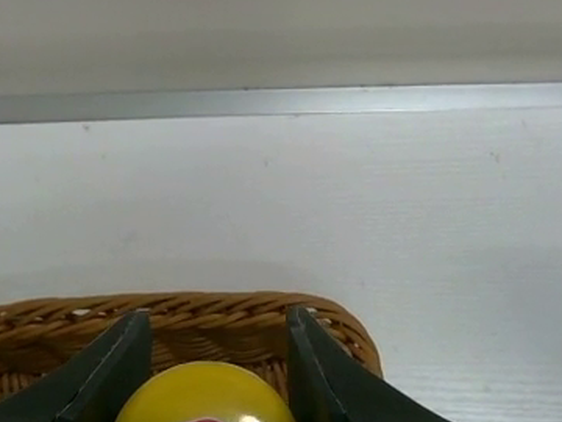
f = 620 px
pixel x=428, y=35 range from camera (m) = 0.371
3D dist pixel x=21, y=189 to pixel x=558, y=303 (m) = 0.316
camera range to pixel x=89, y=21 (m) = 0.355
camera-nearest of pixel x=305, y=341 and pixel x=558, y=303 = pixel x=305, y=341
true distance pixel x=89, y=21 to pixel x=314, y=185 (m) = 0.162
